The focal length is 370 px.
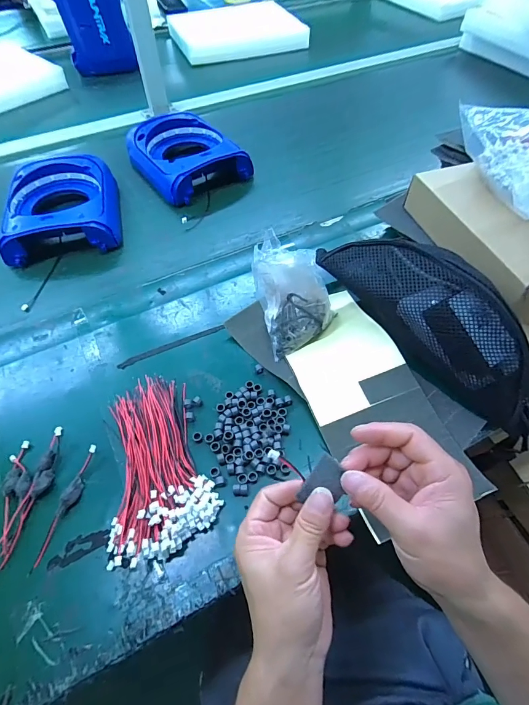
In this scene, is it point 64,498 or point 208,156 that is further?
point 208,156

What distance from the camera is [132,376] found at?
43.8 centimetres

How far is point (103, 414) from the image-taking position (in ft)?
1.356

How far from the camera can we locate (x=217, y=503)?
348 mm

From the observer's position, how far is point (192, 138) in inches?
27.60

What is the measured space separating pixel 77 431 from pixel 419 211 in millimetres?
521

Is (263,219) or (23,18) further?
(23,18)

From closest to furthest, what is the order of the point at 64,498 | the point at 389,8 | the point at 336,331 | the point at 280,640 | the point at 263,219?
the point at 280,640 → the point at 64,498 → the point at 336,331 → the point at 263,219 → the point at 389,8

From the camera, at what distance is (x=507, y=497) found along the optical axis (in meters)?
0.593

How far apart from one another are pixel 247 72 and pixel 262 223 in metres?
0.726

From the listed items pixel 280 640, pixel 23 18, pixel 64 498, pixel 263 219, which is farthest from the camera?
pixel 23 18

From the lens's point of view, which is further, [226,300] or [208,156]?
[208,156]

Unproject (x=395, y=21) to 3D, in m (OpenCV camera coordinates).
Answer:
(0.432, -1.094, 1.213)

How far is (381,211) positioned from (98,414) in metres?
0.481

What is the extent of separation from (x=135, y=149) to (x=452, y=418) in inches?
26.89

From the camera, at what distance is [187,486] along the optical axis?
0.347 m

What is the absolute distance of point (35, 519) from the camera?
35.2 centimetres

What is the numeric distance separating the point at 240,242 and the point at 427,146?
0.413 m

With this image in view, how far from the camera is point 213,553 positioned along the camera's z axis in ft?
1.084

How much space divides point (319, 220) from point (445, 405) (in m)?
0.363

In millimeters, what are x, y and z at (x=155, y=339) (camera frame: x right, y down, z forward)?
(-141, -16, 473)

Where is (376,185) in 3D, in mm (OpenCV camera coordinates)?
(204, -303, 666)

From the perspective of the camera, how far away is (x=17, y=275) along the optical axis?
1.839 feet
